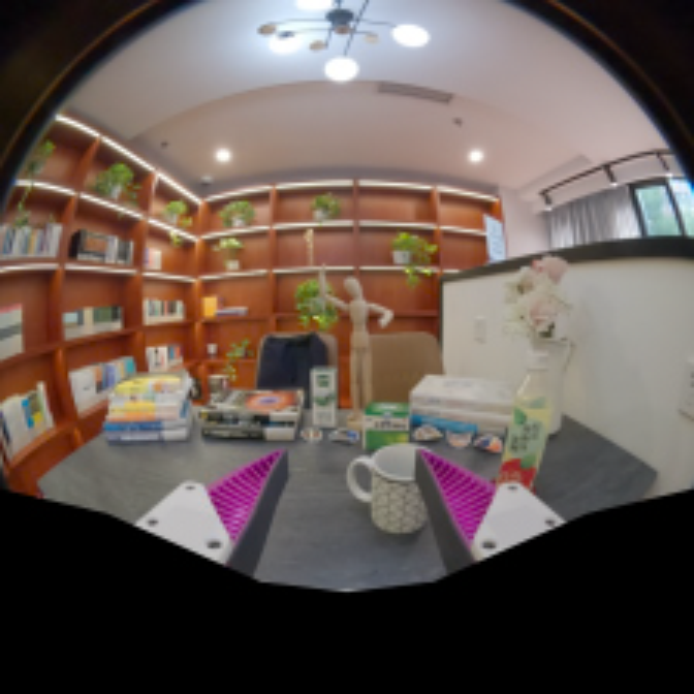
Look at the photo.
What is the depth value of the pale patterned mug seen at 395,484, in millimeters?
about 255 millimeters
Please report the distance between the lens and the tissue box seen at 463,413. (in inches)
about 20.1 inches
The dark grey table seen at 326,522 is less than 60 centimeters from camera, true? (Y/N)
Y
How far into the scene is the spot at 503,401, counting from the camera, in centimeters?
about 47.9 centimeters
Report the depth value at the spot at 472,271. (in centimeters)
about 102.9 centimeters
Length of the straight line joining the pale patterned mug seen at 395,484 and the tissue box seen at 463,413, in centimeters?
about 31.7 centimeters
